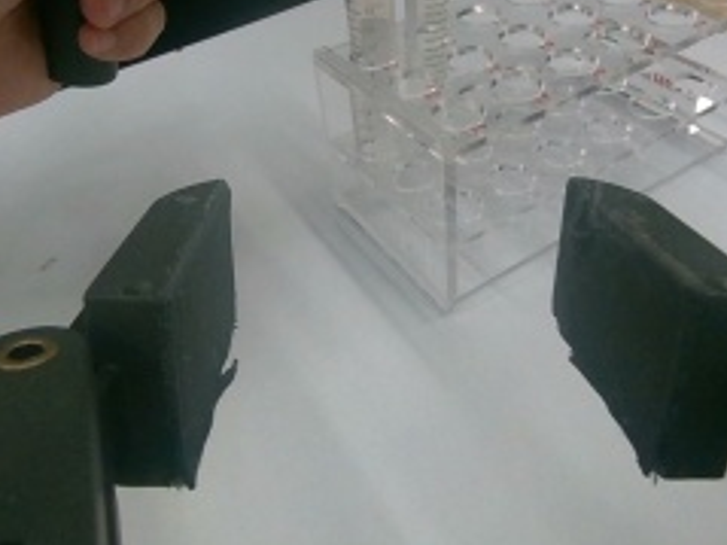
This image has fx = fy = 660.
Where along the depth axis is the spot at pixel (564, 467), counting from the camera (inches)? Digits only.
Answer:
7.7
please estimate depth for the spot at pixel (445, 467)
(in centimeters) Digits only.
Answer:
20.0
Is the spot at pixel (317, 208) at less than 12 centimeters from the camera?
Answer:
no
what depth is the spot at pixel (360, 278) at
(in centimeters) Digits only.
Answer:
25.7
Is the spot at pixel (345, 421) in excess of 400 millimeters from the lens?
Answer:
no
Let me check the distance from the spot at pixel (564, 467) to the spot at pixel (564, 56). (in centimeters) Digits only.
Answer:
13.4
